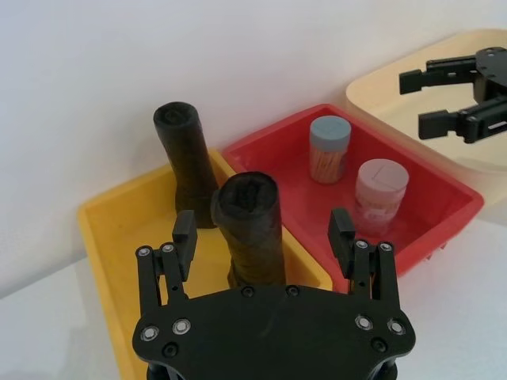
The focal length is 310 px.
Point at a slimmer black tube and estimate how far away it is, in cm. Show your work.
Position in the image: (184, 158)
Edge pixels: (173, 170), (210, 160)
Span in pixels = √((210 - 173)² + (170 - 160)²) = 38 px
True span ≈ 4.0 cm
Depth = focal length · true span / span in pixels = 310 · 4.0 / 38 = 32.6 cm
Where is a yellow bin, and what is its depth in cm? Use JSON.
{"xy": [112, 238], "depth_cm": 37.9}
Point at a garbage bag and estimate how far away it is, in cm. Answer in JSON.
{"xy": [252, 246], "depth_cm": 21.9}
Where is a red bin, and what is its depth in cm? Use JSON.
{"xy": [432, 194], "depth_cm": 34.5}
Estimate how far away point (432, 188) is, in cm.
34.2
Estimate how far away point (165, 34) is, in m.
0.302
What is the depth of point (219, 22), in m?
0.326
